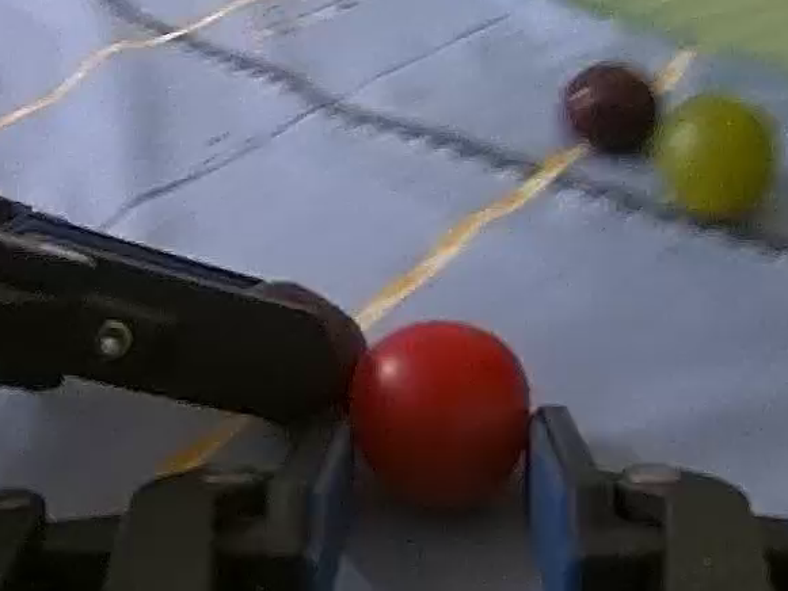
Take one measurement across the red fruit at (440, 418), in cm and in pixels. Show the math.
Real size ≈ 2.6 cm
Opposite edges: (440, 321), (440, 507)
Size in pixels = 507 − 321 = 186 px
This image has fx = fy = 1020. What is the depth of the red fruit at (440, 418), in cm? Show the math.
Distance = focal length × real size ÷ size in pixels = 1020 × 2.6 ÷ 186 = 14.3 cm
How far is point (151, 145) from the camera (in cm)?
26.9
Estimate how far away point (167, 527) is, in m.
0.08
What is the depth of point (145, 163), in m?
0.26
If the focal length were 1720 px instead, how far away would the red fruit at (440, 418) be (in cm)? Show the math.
Distance = focal length × real size ÷ size in pixels = 1720 × 2.6 ÷ 186 = 24.0 cm
